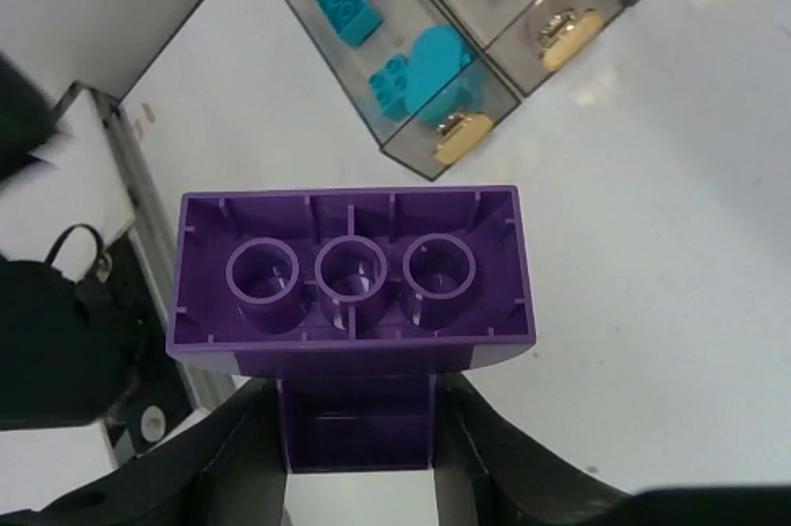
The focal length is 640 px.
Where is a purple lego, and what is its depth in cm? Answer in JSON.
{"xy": [337, 323], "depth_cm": 11.8}
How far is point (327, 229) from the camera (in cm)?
12.7
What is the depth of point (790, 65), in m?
0.33
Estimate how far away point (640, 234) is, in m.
0.36
